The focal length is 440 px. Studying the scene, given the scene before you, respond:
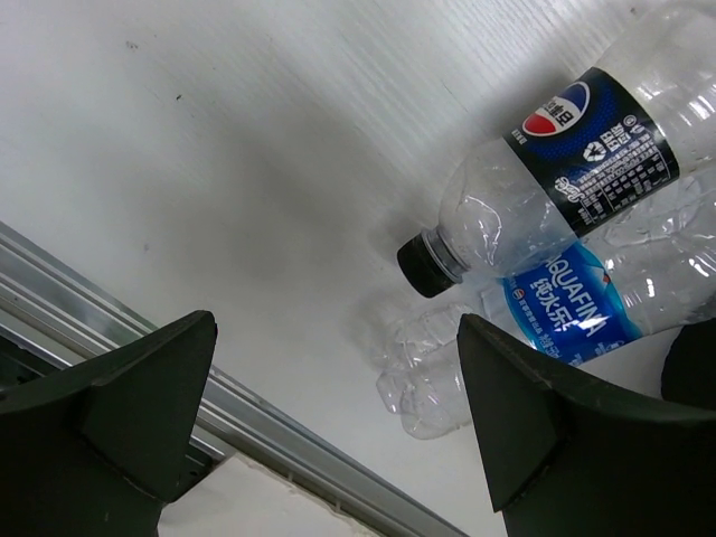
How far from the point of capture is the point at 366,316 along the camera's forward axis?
0.27 metres

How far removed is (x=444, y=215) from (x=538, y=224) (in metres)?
0.04

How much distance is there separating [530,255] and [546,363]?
93 mm

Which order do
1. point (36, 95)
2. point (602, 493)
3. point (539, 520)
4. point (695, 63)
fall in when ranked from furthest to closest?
point (36, 95), point (695, 63), point (539, 520), point (602, 493)

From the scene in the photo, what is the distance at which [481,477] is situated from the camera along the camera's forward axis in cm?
33.6

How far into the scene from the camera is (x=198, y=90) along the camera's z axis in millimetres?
207

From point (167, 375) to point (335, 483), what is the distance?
289mm

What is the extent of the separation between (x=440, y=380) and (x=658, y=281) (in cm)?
10.5

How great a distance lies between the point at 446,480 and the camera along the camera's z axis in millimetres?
341

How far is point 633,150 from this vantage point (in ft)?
0.50

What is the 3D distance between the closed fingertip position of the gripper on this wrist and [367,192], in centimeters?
9.8

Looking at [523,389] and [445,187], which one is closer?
[523,389]

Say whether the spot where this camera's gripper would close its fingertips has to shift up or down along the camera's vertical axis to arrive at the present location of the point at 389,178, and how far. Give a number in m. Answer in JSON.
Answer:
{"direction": "up", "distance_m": 0.065}

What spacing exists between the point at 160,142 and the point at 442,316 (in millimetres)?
180

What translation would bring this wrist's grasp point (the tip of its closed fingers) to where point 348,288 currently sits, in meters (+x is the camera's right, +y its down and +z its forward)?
(0.005, -0.008, 0.108)

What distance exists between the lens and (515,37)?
0.617ft

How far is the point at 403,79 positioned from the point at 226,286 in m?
0.15

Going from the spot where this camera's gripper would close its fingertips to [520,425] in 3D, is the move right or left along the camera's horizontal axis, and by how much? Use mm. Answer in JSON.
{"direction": "right", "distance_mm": 43}

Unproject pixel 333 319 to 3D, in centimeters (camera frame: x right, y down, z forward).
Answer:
(-0.9, 2.9, 26.9)

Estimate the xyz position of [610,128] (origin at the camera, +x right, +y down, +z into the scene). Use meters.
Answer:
(0.092, -0.051, 0.154)

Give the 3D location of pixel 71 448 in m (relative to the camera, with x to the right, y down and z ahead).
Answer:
(-0.048, 0.030, 0.074)

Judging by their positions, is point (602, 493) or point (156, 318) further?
point (156, 318)

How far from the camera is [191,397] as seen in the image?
0.13 metres

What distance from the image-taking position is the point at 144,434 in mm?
101

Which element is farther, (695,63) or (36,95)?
(36,95)

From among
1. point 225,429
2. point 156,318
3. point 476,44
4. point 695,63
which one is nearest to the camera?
point 695,63

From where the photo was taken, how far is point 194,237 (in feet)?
0.81
